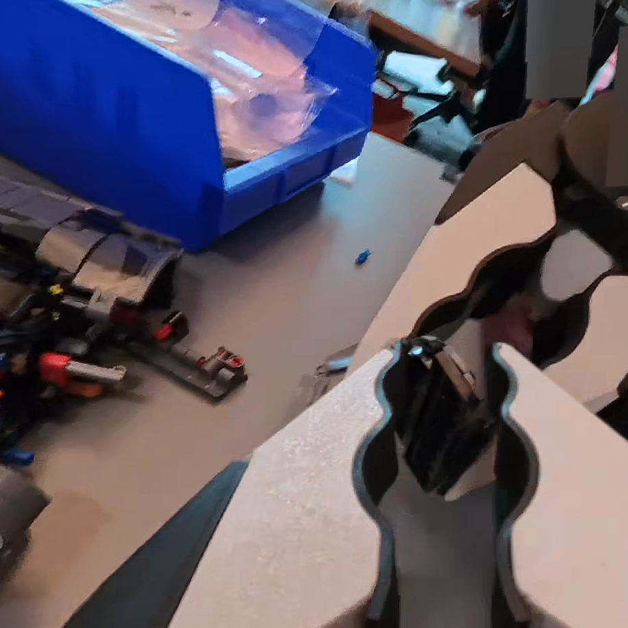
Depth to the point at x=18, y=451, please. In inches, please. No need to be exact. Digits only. 9
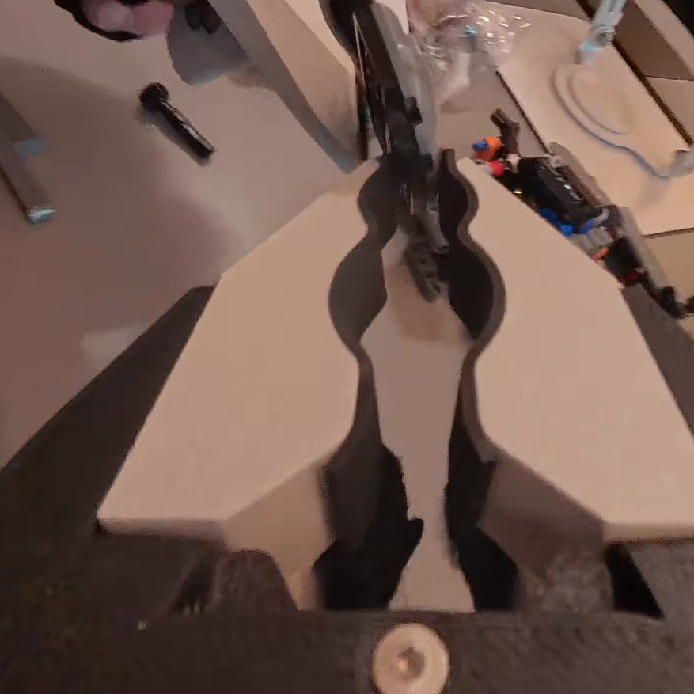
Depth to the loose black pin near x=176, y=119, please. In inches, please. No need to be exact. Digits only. 11
